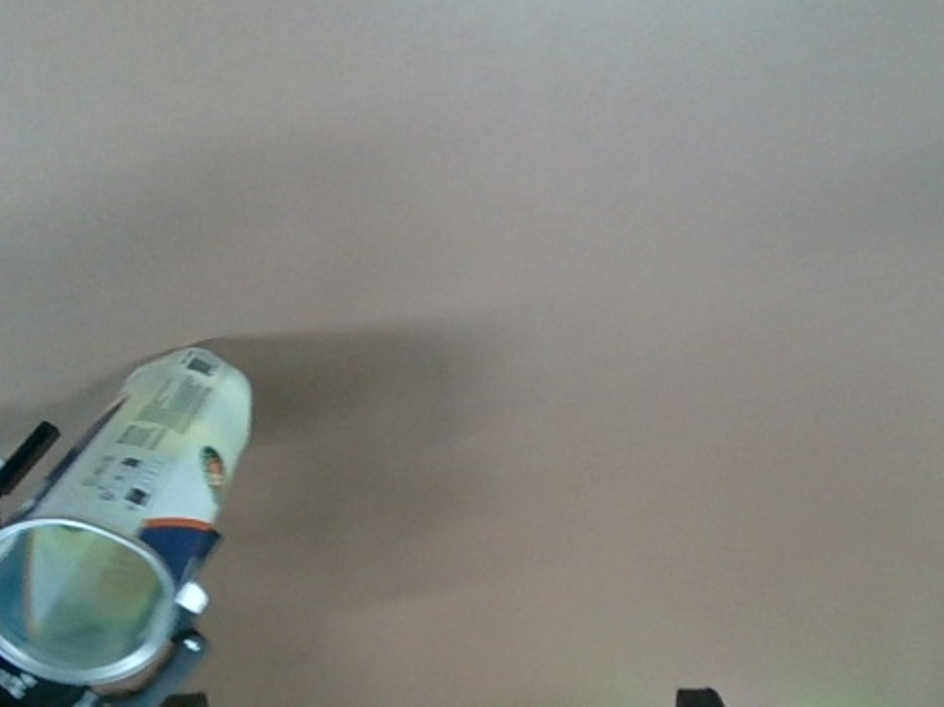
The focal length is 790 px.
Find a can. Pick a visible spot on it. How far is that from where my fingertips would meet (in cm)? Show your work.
Where the fingertips would meet: pixel (445, 703), depth: about 16.4 cm
Can: pixel (72, 591), depth: about 34.5 cm
Ahead = object depth - fingertip depth = 34.5 - 16.4 = 18.1 cm
Right of the fingertips: about -17.6 cm
Down from the fingertips: about 1.8 cm
Distance = sqrt(ahead^2 + right^2 + down^2) = sqrt(18.1^2 + (-17.6)^2 + 1.8^2) = 25.3 cm
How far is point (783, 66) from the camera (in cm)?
44.4
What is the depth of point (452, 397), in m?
0.506
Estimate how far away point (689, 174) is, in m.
0.464
